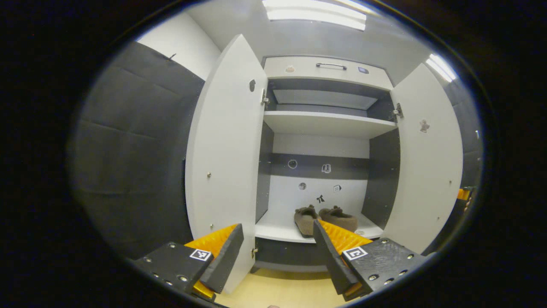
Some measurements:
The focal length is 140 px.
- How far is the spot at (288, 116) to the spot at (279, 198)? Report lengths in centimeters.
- ~45.0 cm
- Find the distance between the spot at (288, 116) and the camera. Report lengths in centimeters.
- ~42.7 cm
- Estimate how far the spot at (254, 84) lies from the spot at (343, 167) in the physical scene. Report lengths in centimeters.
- ~54.9 cm
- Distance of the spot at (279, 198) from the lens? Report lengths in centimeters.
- ~65.3 cm
